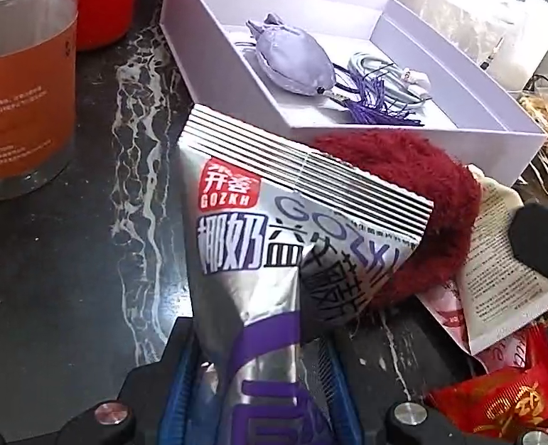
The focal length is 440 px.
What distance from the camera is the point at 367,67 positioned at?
356 millimetres

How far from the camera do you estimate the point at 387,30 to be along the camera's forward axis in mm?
391

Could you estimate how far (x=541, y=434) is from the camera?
0.07 metres

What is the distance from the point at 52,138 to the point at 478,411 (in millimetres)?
213

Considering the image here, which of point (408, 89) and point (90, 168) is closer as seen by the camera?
point (90, 168)

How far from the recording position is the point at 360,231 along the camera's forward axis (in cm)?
10.0

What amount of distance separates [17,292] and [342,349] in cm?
12.6

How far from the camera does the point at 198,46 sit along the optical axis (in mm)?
246

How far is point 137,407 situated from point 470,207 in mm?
155

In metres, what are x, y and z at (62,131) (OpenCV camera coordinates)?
(-0.097, -0.042, 0.180)

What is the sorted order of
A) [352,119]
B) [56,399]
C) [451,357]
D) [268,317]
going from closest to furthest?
1. [268,317]
2. [56,399]
3. [451,357]
4. [352,119]

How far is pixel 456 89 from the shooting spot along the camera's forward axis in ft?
1.10

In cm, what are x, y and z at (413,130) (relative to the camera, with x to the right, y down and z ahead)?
(6.7, -4.4, 19.8)

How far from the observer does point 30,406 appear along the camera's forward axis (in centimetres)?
12.2

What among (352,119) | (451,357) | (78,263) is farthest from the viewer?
(352,119)

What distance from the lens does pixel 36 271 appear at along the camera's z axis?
15.6 centimetres

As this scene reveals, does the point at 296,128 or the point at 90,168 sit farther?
the point at 90,168

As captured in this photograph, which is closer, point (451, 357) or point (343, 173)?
point (343, 173)

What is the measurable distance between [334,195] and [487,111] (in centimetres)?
27.2

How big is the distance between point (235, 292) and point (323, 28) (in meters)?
0.37

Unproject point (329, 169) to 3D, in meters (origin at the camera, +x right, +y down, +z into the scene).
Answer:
(0.014, -0.013, 0.105)

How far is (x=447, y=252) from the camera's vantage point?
7.31 inches

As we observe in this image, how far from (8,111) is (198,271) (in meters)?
0.12
